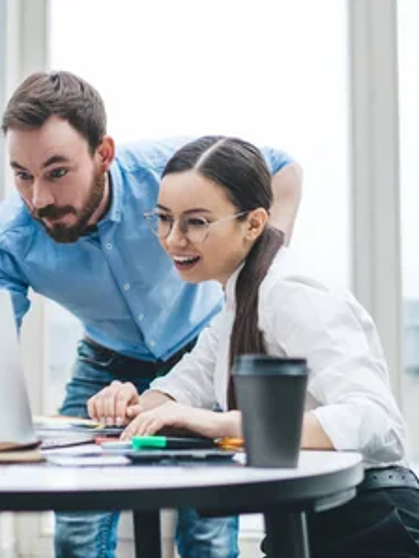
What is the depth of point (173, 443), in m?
1.151
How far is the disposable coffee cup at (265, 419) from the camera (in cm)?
97.3
